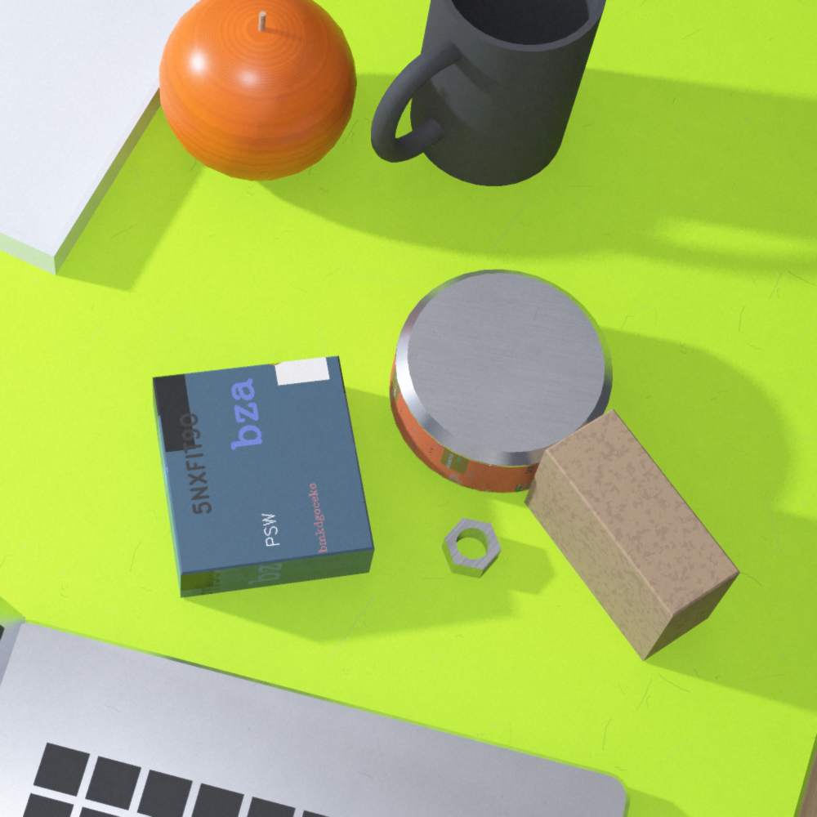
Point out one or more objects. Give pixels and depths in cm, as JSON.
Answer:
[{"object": "can", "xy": [497, 377], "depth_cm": 80.0}]

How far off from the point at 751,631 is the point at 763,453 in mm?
76

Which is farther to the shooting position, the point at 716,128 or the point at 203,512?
the point at 716,128

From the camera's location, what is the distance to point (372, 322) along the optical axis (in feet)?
2.768

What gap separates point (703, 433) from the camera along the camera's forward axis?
2.749 ft

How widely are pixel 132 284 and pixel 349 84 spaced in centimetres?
11.8

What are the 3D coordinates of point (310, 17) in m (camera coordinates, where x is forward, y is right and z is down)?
(0.820, -0.038, -0.154)

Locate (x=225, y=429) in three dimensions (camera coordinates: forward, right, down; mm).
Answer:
(788, -69, 8)

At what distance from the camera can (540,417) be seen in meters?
0.794

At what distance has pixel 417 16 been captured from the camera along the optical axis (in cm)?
90.9

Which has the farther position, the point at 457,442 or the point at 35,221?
the point at 35,221

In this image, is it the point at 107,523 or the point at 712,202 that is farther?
the point at 712,202

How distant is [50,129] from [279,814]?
305 mm

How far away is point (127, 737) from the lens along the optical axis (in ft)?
2.457

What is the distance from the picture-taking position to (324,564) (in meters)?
0.780

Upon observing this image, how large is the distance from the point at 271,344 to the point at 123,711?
0.165 m

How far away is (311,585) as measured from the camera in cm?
79.3

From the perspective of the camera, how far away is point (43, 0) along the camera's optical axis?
0.889 m
